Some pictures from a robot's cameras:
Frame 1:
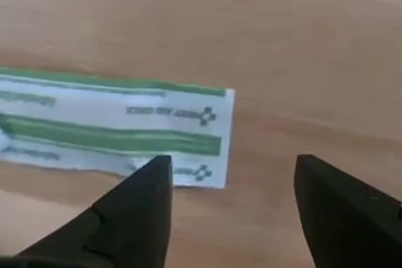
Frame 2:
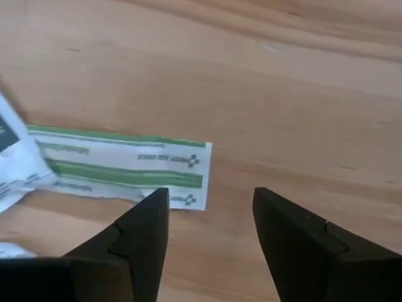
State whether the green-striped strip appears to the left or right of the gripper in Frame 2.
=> left
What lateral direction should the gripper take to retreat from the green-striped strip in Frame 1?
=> right
